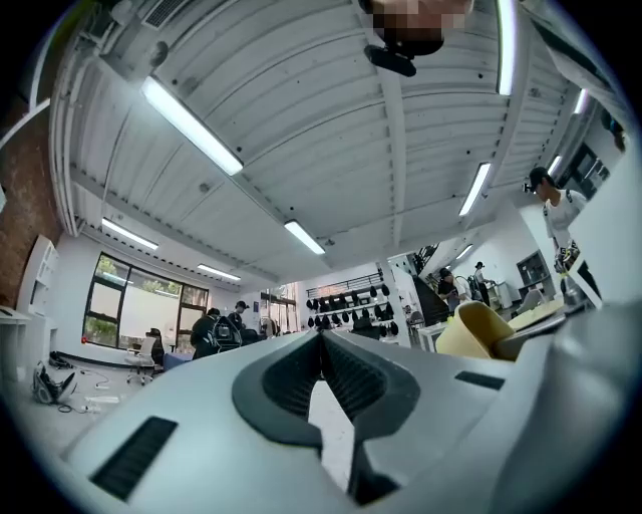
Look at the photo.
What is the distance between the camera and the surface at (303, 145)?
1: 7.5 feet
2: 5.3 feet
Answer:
2: 5.3 feet
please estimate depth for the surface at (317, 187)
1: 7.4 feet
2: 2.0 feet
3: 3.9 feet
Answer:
1: 7.4 feet
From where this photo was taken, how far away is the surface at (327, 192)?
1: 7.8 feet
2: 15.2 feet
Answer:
1: 7.8 feet
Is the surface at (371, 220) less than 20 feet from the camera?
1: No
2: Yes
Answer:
2: Yes
